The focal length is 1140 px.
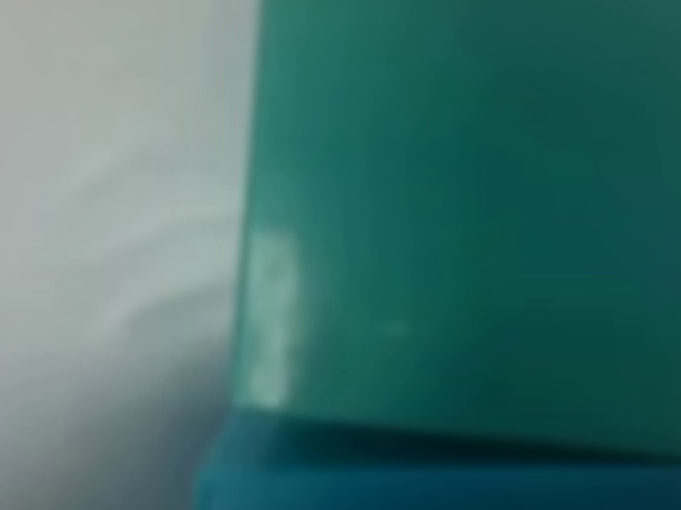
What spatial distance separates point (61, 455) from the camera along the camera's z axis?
124 millimetres

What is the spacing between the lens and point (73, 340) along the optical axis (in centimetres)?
12.2

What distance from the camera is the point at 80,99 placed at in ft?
0.388

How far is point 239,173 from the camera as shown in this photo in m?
0.118

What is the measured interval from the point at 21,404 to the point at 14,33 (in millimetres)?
38

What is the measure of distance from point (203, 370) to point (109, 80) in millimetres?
31

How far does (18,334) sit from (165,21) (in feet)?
0.118

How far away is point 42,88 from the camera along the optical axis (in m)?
0.118

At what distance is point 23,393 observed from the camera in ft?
0.404

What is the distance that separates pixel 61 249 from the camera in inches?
4.74

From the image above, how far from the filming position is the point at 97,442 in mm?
123

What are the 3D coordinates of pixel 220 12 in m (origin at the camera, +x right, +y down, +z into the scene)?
(-0.012, -0.024, 0.116)

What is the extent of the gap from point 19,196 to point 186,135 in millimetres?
18

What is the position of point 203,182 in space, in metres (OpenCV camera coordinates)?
(-0.014, -0.007, 0.118)

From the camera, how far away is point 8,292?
0.122 m

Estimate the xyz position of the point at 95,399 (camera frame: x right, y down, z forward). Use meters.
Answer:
(-0.026, 0.015, 0.123)

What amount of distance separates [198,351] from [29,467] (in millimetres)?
23
